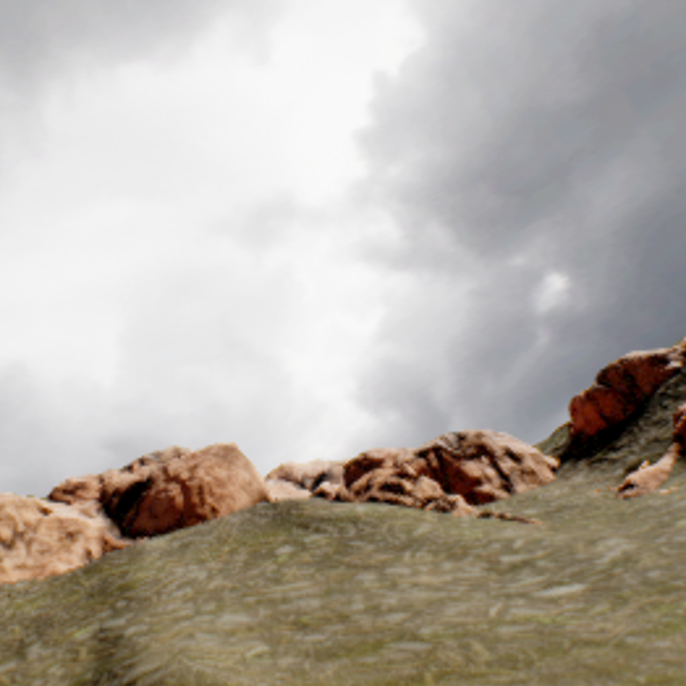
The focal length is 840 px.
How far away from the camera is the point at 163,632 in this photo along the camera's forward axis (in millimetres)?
26410

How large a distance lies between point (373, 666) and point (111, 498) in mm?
36782

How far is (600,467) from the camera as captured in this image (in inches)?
1892

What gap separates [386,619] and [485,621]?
2.93 metres

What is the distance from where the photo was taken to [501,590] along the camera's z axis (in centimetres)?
2659

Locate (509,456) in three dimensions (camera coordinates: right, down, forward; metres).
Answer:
(9.61, 6.73, 51.50)

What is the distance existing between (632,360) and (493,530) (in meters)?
23.5

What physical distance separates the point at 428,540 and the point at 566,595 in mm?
9801

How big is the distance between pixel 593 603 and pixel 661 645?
492cm

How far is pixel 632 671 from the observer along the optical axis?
1750cm

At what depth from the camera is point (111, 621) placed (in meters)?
29.9

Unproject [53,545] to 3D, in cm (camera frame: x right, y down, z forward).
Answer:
(-1719, 1189, 4848)

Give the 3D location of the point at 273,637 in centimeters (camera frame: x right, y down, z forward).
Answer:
(-207, 818, 2370)

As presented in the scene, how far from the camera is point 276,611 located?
26.9m

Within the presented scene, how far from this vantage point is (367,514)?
39.2 m

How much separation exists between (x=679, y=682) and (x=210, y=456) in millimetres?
39353

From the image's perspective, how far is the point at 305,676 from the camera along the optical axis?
19.9 m

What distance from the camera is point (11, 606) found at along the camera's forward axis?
38.6 meters
